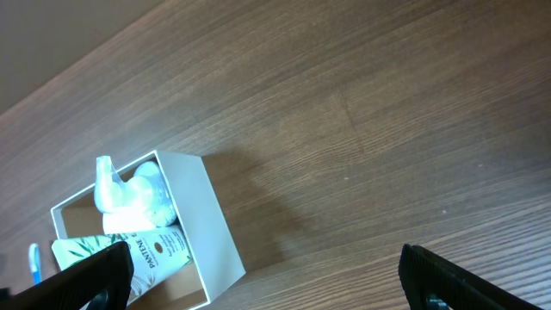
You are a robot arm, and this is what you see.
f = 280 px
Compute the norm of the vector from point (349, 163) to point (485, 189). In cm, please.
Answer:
15.7 centimeters
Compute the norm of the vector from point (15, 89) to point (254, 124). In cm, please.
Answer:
48.4 centimeters
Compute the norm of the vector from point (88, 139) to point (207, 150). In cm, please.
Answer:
24.2 centimeters
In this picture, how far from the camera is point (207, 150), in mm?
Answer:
425 millimeters
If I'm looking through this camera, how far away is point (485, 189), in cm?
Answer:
32.0 centimeters
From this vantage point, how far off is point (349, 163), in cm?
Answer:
36.5 centimeters
